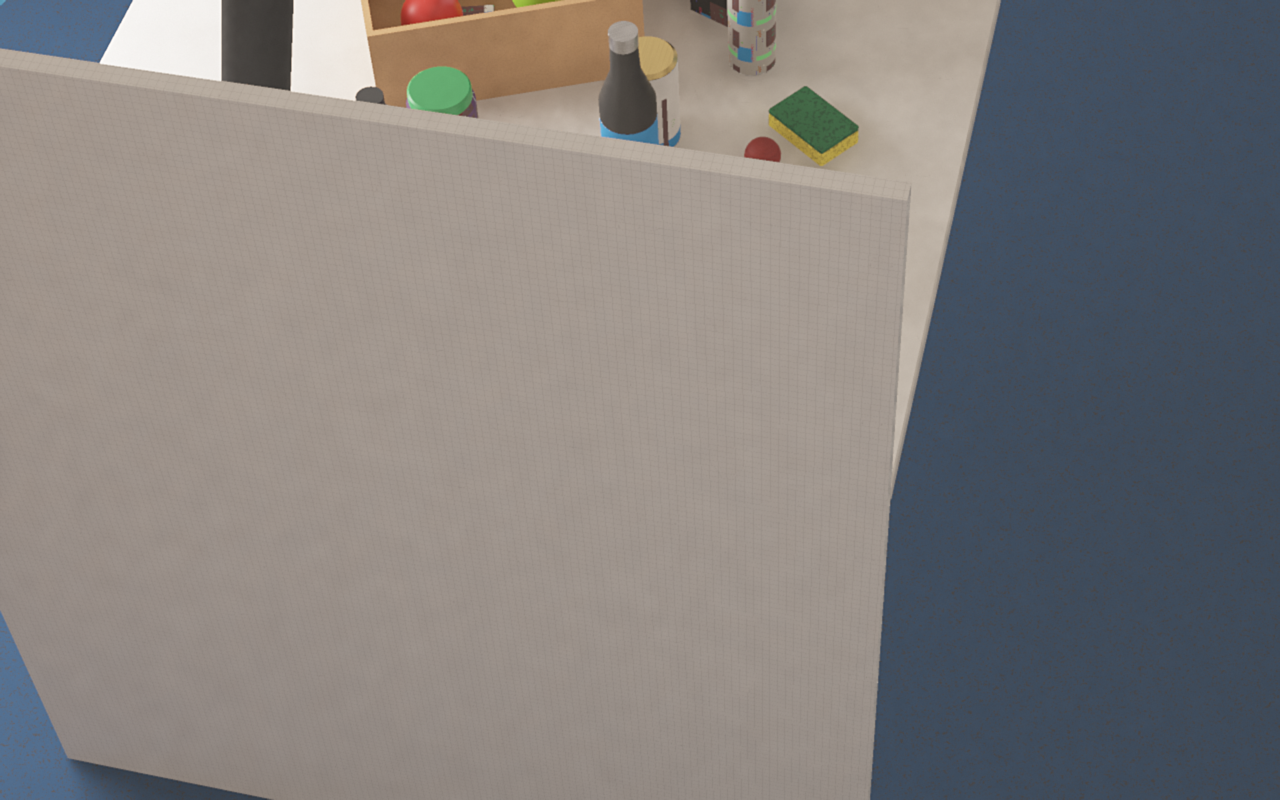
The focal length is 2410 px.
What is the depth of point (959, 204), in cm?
352.5
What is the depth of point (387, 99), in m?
2.655
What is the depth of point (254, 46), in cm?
222.3
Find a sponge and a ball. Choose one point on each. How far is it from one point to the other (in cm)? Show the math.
Sponge: at (813, 125), depth ≈ 260.0 cm
Ball: at (763, 149), depth ≈ 256.5 cm
Offset across the image ≈ 6.3 cm
Depth offset = 260.0 − 256.5 = 3.5 cm
Distance = √(offset across the image² + depth offset²) = √(6.3² + 3.5²) = 7.2 cm
